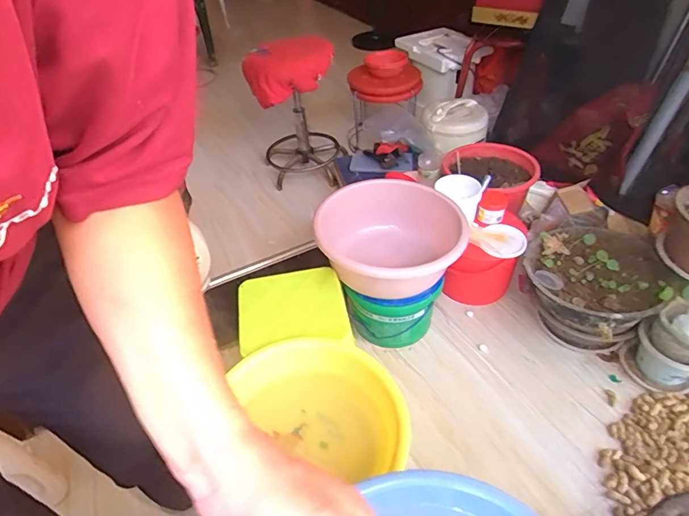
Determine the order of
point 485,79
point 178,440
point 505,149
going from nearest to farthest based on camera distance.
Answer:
point 178,440, point 505,149, point 485,79

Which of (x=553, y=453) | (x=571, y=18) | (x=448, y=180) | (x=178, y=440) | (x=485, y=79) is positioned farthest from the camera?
(x=485, y=79)

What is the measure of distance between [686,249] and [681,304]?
14.6 centimetres

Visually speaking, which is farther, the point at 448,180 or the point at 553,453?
the point at 448,180

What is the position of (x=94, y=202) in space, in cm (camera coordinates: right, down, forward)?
(-13.7, -3.1, 24.8)

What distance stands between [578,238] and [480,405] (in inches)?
20.84

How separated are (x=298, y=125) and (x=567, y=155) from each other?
111.5 centimetres

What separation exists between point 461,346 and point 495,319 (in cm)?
14.3

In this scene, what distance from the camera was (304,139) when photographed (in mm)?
2017

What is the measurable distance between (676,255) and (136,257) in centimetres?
115.7

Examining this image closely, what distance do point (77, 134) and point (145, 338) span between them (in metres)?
0.109

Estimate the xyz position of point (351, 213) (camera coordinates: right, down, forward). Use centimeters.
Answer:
(1.9, -12.4, 125.6)

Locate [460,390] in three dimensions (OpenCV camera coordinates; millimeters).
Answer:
(297, 339, 1153)

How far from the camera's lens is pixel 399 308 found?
116.7cm

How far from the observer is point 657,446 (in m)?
1.006

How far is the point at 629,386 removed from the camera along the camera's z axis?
1.117 metres

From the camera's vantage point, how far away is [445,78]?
2.210m

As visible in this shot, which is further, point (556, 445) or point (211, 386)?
point (556, 445)

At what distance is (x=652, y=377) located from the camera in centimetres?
110.7

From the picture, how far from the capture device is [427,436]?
3.532ft

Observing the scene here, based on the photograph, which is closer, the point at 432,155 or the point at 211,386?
the point at 211,386

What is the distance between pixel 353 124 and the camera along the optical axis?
216.1 cm

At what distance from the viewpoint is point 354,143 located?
2.108 m
